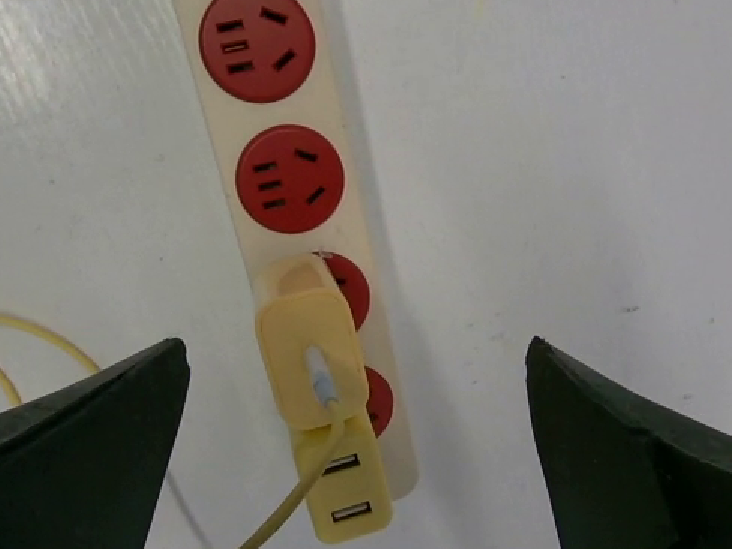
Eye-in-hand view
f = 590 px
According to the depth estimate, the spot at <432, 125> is 232mm from the camera.
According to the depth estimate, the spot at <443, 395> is 263mm from the camera.
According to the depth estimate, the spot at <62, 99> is 207mm from the camera.
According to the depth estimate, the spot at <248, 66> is 190mm from the camera.
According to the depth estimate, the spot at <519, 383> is 269mm from the camera.
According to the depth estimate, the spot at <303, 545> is 271mm from the camera.
